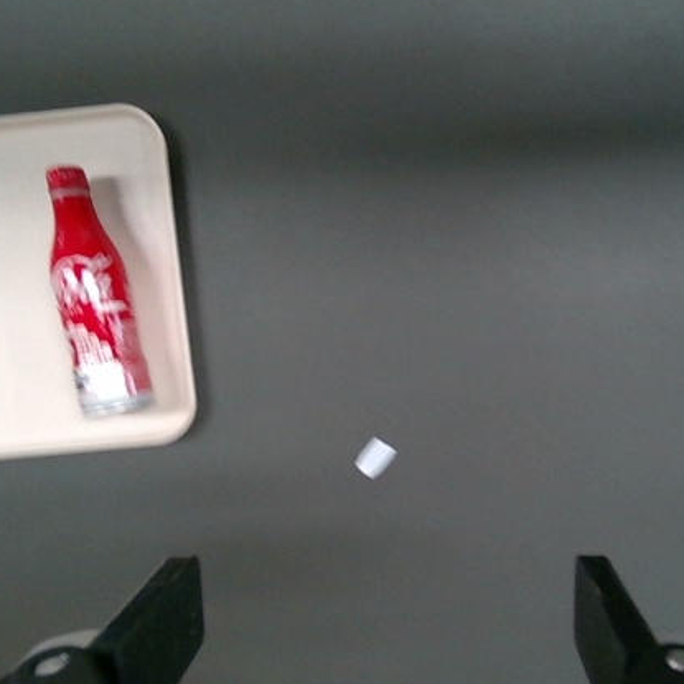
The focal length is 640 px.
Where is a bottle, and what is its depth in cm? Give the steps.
Pixel: (89, 282)
Edges: (62, 166), (120, 412)
Apparent size = √((120 - 62)² + (412 - 166)²) = 253 px
Actual size ≈ 18.7 cm
Depth = focal length · actual size / apparent size = 640 · 18.7 / 253 = 47.3 cm
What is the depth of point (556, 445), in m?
0.515
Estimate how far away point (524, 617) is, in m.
0.522
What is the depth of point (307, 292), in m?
0.512
